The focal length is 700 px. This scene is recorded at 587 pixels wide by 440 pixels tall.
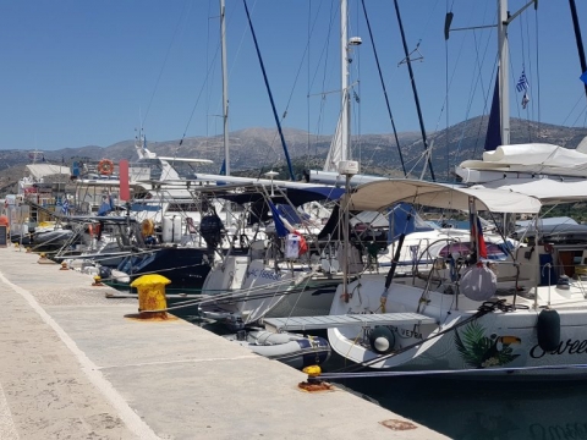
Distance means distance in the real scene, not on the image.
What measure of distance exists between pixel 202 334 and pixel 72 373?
2.98m

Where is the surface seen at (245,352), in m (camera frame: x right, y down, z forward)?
(-0.66, 1.80, 9.42)

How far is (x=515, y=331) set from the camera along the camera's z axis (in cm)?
1009

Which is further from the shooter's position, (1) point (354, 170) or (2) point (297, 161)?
(2) point (297, 161)

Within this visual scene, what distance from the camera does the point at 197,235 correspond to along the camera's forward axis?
2477cm

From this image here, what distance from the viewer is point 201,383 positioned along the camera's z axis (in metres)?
7.65

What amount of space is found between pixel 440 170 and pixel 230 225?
22.7m

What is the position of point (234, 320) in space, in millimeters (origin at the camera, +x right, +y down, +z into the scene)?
(-1269, 2155, 14821)

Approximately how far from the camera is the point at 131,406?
6676 mm

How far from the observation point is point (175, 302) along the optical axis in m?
20.1

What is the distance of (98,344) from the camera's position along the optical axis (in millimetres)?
9673

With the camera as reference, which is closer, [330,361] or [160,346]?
[160,346]

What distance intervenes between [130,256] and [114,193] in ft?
37.3

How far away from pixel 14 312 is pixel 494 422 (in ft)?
27.3

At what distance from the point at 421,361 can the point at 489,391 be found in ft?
4.45

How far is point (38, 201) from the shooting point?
50144mm

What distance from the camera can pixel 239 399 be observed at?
23.2 ft

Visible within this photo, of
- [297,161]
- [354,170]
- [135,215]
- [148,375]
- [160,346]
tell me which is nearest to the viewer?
[148,375]

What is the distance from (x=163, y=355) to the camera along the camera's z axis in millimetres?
9071

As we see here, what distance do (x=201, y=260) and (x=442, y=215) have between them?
350 inches

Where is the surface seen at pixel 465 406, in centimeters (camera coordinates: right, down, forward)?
(250, 272, 1029)

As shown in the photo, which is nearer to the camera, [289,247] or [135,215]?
[289,247]

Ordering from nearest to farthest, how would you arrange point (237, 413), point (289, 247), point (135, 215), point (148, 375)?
point (237, 413) < point (148, 375) < point (289, 247) < point (135, 215)
